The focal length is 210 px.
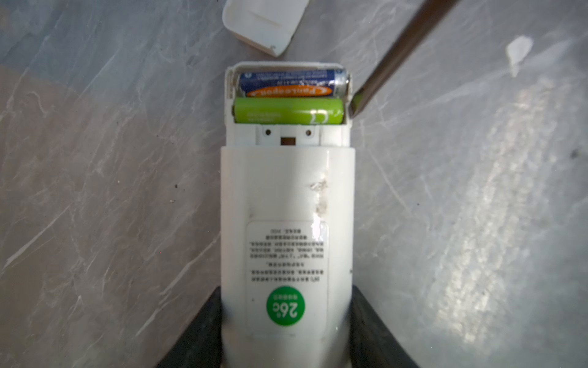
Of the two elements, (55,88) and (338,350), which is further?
(55,88)

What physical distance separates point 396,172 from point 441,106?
0.030 m

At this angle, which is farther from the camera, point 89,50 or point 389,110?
point 89,50

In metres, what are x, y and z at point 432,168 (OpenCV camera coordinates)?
(0.061, -0.005, 0.086)

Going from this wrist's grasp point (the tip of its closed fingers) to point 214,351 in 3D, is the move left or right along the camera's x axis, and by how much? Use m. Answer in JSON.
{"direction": "left", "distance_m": 0.025}

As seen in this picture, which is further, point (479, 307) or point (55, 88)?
point (55, 88)

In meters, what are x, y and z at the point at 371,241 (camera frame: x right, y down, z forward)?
(0.038, 0.026, 0.094)

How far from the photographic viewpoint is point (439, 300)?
85mm

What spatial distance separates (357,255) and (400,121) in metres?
0.060

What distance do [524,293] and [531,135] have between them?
5.4 centimetres

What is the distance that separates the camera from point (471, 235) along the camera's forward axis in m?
0.082

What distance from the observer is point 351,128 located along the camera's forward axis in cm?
9.6

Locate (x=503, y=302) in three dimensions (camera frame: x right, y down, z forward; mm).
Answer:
(83, 43, 79)

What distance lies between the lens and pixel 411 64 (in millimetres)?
88

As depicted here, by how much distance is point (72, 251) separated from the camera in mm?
171

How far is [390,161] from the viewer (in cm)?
9.1

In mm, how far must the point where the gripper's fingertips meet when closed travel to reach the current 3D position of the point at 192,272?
67

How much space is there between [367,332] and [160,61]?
7.00 inches

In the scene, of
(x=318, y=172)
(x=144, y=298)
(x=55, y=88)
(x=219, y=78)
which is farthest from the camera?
(x=55, y=88)

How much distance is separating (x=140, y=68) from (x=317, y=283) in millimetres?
170

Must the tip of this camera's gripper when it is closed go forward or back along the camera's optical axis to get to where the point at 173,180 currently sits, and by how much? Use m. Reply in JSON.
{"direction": "forward", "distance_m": 0.039}

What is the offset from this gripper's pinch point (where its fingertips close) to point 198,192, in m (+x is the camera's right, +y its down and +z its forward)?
(-0.053, -0.044, 0.032)

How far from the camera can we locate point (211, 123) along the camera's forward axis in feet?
0.404

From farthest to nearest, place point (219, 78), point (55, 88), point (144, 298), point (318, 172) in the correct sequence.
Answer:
point (55, 88) → point (144, 298) → point (219, 78) → point (318, 172)

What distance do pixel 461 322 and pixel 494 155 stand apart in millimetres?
63

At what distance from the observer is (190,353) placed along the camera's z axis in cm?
5.8

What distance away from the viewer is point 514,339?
77 mm
